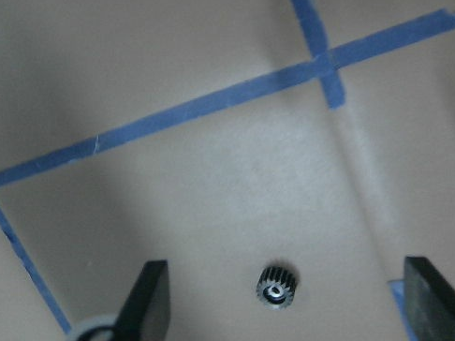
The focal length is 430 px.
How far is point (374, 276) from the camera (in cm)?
23.4
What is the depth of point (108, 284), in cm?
28.6
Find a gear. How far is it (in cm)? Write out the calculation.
Pixel: (275, 289)
Endpoints: (259, 279), (293, 296)
Size in pixels = sqrt((293 - 259)^2 + (296 - 279)^2) = 38 px
True size: about 2.1 cm
Depth = focal length * true size / size in pixels = 430 * 2.1 / 38 = 23.8 cm
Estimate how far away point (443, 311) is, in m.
0.12
